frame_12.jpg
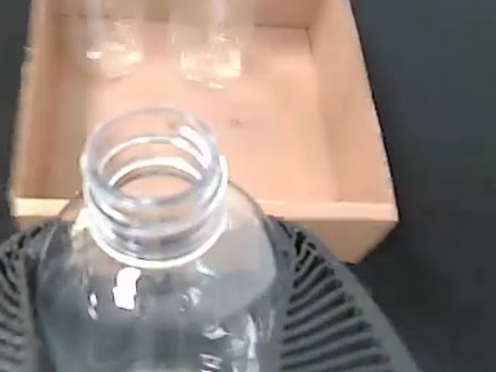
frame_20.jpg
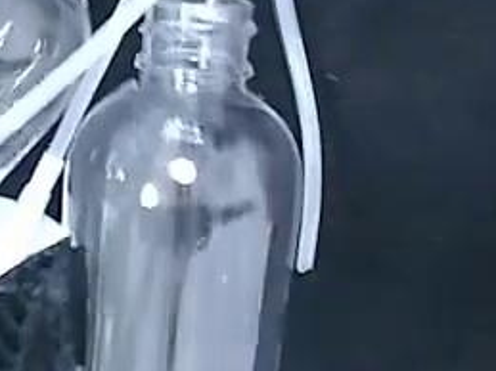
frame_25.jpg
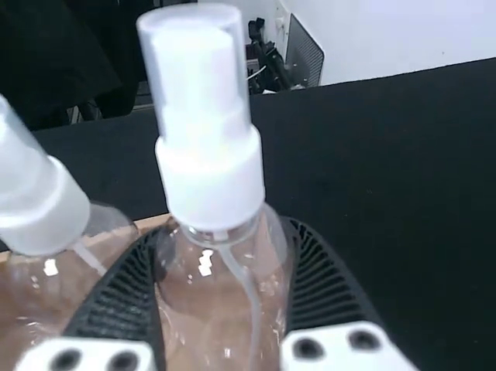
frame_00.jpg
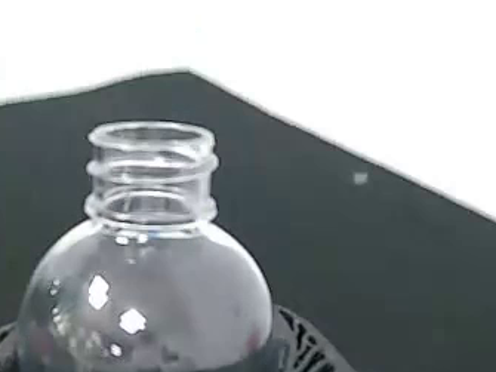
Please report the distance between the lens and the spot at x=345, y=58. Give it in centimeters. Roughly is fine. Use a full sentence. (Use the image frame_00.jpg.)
The distance from the camera to the spot at x=345, y=58 is 41 cm.

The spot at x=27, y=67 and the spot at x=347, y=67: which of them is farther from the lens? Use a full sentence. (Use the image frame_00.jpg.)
Seen from the camera, of the spot at x=27, y=67 and the spot at x=347, y=67 the further one is the spot at x=27, y=67.

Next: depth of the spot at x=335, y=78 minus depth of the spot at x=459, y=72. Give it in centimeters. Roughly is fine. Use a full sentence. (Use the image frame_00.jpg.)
With the spot at x=459, y=72 set to zero depth, the spot at x=335, y=78 sits at 6 cm.

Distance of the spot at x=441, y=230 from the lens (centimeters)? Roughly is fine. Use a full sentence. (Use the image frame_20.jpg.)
The scene depth at the spot at x=441, y=230 is 18 cm.

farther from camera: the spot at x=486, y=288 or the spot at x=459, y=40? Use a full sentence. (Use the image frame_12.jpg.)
Depth comparison of the spot at x=486, y=288 and the spot at x=459, y=40: the farther is the spot at x=459, y=40.

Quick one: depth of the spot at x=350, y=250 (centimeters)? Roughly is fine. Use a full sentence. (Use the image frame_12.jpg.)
From where the picture was taken, the spot at x=350, y=250 is about 29 cm away.

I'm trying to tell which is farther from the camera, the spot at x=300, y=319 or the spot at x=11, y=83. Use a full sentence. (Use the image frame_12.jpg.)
Comparing the spot at x=11, y=83 and the spot at x=300, y=319, the more distant object is the spot at x=11, y=83.

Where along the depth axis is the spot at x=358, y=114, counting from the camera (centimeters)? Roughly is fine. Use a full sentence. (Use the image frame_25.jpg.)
The scene depth at the spot at x=358, y=114 is 28 cm.

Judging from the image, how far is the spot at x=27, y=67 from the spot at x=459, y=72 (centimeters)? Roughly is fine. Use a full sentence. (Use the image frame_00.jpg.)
In the real scene, the spot at x=27, y=67 and the spot at x=459, y=72 are separated by 45 cm, point to point.

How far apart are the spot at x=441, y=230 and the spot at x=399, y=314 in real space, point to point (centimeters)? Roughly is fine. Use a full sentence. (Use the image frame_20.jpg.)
The spot at x=441, y=230 and the spot at x=399, y=314 are 2 cm apart.

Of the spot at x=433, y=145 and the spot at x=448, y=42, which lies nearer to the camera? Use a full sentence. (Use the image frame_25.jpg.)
Between the spot at x=433, y=145 and the spot at x=448, y=42, the lens is nearest to the spot at x=433, y=145.

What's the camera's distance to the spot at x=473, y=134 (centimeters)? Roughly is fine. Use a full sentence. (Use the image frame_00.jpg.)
Measured from the camera, the spot at x=473, y=134 is 38 cm away.

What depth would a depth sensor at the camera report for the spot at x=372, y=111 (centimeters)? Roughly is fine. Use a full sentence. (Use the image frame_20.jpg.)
The scene depth at the spot at x=372, y=111 is 17 cm.

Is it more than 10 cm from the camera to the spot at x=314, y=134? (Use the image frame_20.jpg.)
Yes.

